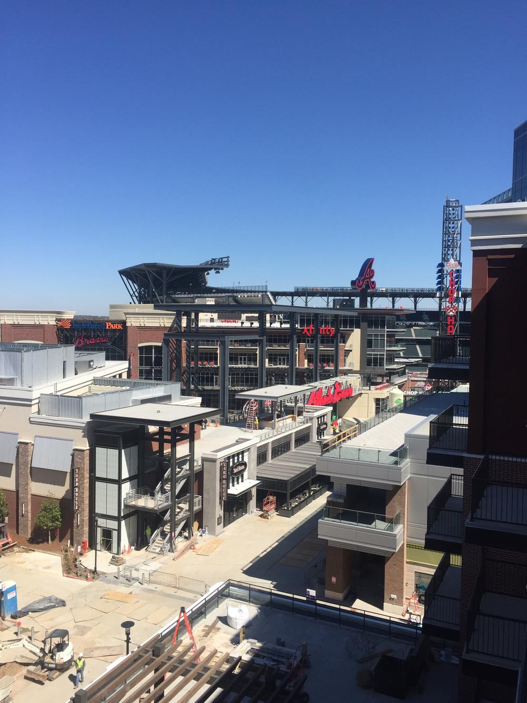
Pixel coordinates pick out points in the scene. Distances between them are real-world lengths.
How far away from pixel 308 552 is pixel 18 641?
17.7 meters

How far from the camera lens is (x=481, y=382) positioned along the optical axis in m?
14.1

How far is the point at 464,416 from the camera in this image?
73.0 ft

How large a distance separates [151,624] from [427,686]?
16.2 meters

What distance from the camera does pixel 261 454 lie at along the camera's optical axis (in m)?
47.8

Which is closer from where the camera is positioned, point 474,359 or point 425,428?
point 474,359

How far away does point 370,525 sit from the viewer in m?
27.3

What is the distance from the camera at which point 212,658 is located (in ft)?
50.1

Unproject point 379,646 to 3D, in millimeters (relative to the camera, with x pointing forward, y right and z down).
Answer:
(16453, 3315, 8443)

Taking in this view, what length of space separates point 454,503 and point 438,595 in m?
3.44

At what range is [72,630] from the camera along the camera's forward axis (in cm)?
2662

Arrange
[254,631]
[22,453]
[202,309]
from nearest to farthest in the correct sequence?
1. [254,631]
2. [22,453]
3. [202,309]

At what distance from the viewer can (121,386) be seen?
47031 millimetres

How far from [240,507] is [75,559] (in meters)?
13.1

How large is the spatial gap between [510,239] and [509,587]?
27.9 ft

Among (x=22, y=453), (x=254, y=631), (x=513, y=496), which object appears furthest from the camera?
(x=22, y=453)

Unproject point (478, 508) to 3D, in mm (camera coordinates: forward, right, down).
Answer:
(12883, 4819, 3512)

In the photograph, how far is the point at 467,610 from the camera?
557 inches

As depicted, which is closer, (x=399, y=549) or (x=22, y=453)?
(x=399, y=549)

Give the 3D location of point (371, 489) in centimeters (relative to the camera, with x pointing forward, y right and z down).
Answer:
(3134, 588, 754)

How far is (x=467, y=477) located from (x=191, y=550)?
2612 cm

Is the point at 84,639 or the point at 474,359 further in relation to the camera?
the point at 84,639

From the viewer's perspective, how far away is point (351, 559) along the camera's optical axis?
30812 millimetres
